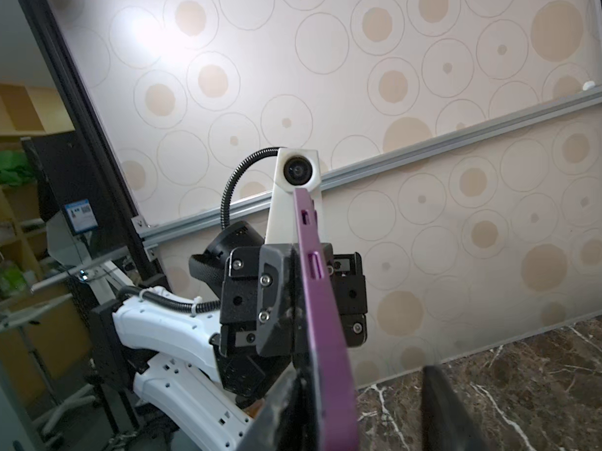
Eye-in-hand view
Depth to the spot at pixel (246, 300), please. Tell me briefly. Answer: Estimated at 0.248 m.
What's the camera-distance offset of the spot at pixel (83, 158) beyond the spot at pixel (153, 38)? Tell me briefly. Answer: Estimated 0.220 m.
Does the spot at pixel (340, 112) or the spot at pixel (324, 429) sit farther from the camera? Tell me briefly. Answer: It's the spot at pixel (340, 112).
